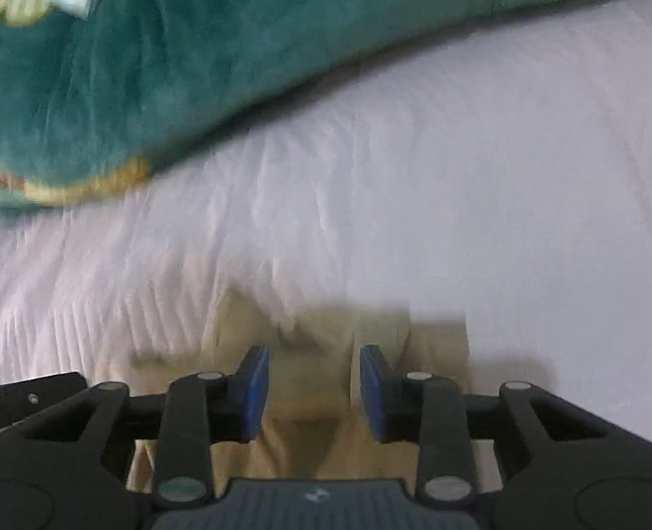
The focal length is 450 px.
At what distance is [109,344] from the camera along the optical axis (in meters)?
0.408

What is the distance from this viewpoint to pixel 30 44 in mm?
429

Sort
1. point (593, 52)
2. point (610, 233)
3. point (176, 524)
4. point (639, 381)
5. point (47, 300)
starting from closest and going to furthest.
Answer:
point (176, 524)
point (639, 381)
point (610, 233)
point (593, 52)
point (47, 300)

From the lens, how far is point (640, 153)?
12.21 inches

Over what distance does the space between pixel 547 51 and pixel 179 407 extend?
1.595ft

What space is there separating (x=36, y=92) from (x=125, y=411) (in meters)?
0.518

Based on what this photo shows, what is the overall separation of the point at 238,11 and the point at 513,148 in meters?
0.282

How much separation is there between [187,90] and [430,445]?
1.391 ft

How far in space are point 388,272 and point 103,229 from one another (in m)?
0.357

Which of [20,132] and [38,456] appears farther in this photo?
[20,132]

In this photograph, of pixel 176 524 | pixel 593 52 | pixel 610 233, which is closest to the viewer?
pixel 176 524

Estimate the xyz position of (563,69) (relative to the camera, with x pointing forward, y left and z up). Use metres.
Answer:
(0.382, -0.241, 0.197)

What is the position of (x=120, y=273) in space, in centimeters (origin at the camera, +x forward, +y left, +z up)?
(45.1, 22.1, -1.0)

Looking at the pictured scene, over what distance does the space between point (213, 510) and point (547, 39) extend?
52.0 centimetres

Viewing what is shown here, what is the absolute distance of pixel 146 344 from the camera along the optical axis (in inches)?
15.42

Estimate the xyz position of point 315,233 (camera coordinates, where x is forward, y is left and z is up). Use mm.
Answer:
(388, 9, 27)

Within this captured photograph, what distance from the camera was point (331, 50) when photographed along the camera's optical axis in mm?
423

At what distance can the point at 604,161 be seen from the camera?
32.0 cm

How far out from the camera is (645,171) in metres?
0.301

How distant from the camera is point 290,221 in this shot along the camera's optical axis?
0.404 m

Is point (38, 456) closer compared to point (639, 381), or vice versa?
point (38, 456)

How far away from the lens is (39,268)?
520mm

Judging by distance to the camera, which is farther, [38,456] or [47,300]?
[47,300]
